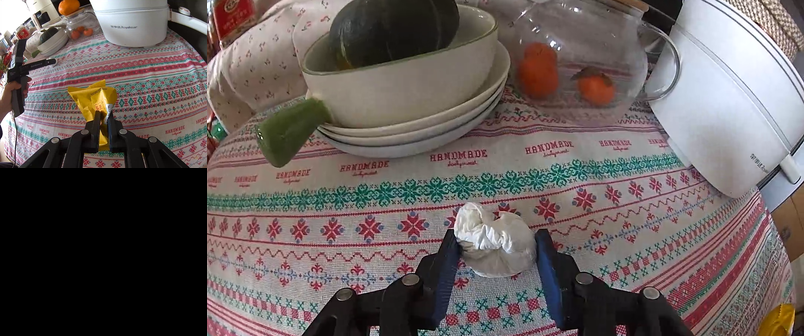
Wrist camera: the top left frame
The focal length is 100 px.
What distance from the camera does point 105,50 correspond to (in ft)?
0.91

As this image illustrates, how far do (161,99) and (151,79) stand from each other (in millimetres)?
48

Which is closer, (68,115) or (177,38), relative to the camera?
(68,115)

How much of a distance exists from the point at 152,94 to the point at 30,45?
0.75m

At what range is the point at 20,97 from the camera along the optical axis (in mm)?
183

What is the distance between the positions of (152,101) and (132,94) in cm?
4.3

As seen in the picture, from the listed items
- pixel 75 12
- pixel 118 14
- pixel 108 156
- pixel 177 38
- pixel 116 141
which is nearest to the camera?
pixel 116 141

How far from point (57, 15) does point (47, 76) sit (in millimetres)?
423

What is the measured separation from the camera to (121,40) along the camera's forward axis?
231 mm

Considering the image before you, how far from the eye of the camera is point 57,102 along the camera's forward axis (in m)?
0.23

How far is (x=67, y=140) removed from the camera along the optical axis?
0.06 meters

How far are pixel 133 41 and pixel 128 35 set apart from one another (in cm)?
2.2

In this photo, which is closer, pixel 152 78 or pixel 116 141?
pixel 116 141

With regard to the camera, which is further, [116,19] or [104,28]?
[104,28]

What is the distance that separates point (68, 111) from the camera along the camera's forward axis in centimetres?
20.5

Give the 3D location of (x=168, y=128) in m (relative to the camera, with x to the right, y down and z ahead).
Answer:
(0.111, 0.071, 0.127)

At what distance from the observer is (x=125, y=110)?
0.562 ft

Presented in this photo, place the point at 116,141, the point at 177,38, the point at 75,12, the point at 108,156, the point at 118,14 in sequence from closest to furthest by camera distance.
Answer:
the point at 116,141 → the point at 108,156 → the point at 118,14 → the point at 177,38 → the point at 75,12

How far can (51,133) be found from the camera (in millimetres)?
184

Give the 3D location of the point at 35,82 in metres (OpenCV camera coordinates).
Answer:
(-0.265, -0.017, 0.308)

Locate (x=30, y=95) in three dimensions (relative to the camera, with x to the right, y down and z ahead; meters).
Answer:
(-0.268, 0.032, 0.277)

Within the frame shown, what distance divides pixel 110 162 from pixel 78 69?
0.24 meters

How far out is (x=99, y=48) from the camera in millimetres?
296
